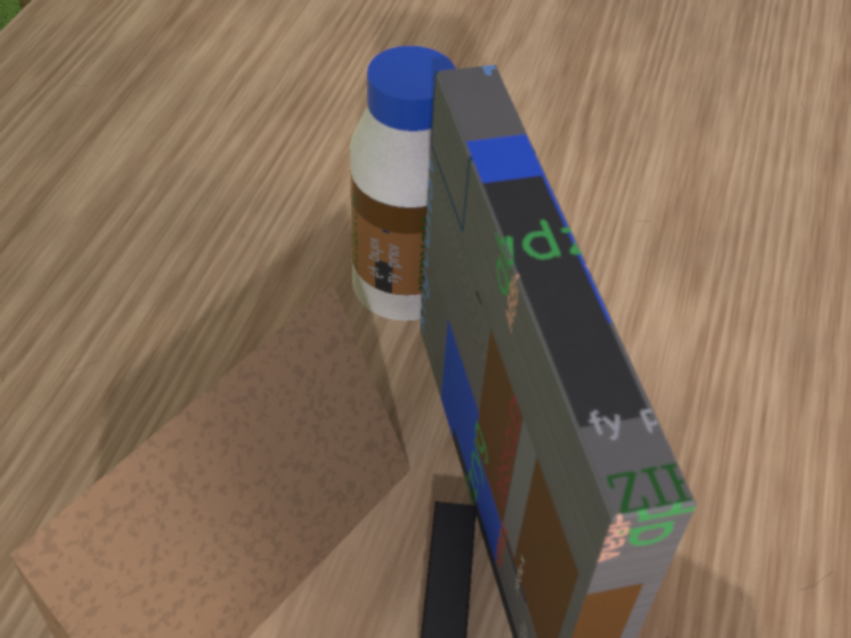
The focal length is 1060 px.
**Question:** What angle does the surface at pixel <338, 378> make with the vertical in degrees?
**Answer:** 25 degrees

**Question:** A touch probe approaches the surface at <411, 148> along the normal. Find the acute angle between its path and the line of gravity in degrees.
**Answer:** 68 degrees

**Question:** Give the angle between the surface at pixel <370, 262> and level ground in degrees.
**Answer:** 90 degrees

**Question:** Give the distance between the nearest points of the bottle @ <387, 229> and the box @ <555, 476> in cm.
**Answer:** 0.6 centimetres

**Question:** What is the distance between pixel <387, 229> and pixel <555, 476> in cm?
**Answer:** 14.9 centimetres

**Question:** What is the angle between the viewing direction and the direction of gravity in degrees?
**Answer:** 41 degrees

